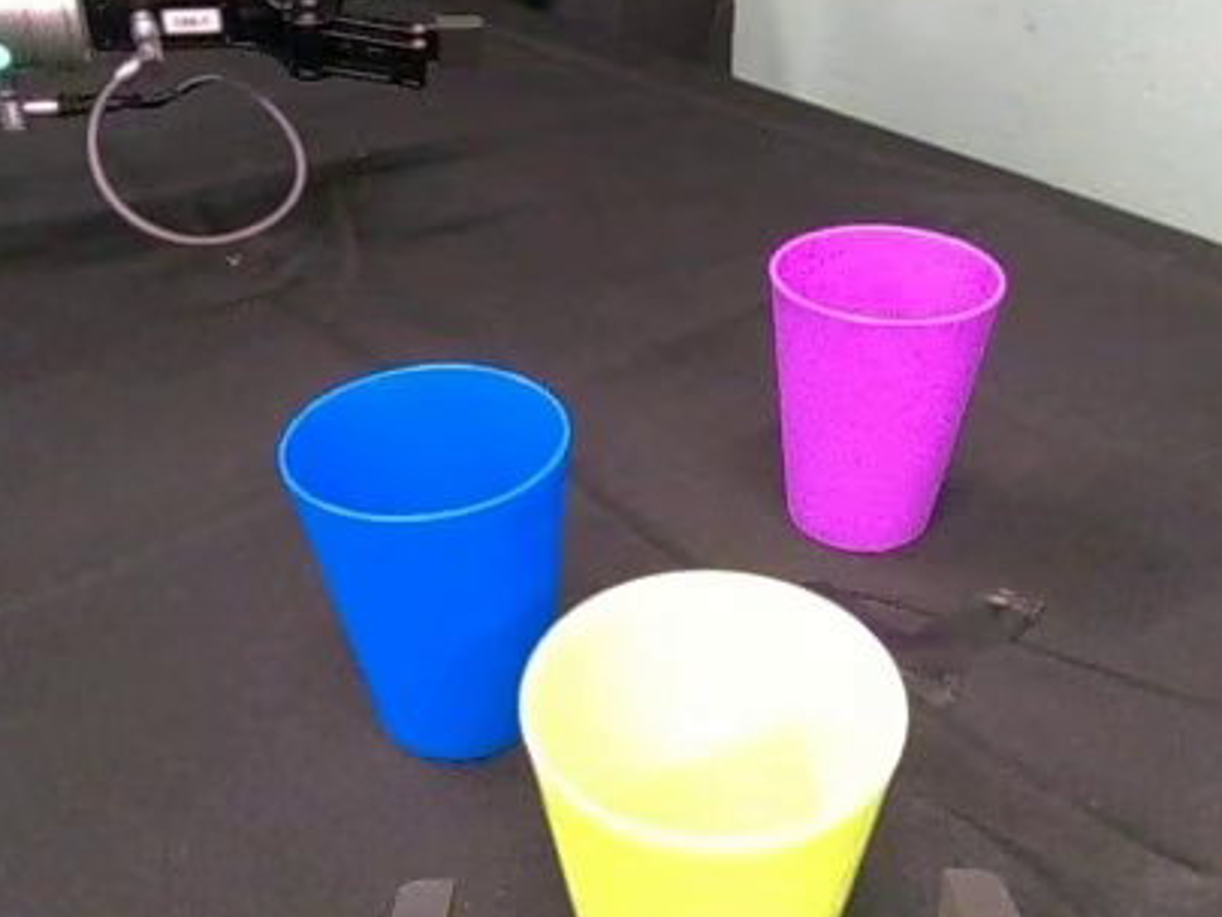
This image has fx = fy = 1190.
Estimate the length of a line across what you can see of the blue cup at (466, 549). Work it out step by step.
True size ≈ 5.3 cm
Edge pixels: (335, 602), (563, 512)
Size in pixels = √((563 − 335)² + (602 − 512)²) = 245 px
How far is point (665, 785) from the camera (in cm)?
23.1
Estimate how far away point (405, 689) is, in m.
0.28
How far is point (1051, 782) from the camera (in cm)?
28.5
